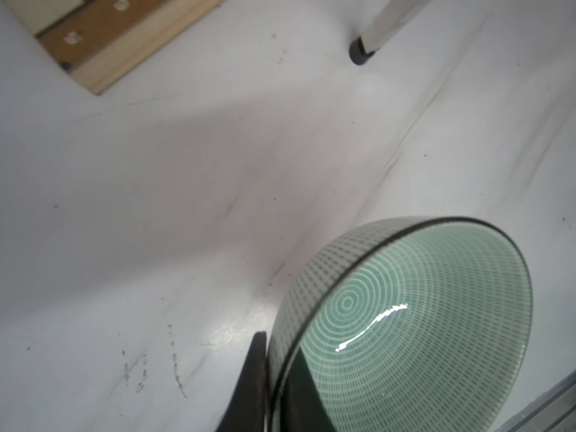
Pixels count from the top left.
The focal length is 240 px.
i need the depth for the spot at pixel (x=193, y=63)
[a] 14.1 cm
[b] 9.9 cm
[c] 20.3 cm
[a]
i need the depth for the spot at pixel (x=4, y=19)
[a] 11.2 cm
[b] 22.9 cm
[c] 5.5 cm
[a]
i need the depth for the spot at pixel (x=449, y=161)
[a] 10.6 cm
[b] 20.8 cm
[b]
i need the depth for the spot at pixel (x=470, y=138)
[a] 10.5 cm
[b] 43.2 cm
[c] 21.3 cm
[c]
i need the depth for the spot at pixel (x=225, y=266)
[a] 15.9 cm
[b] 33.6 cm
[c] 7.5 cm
[a]
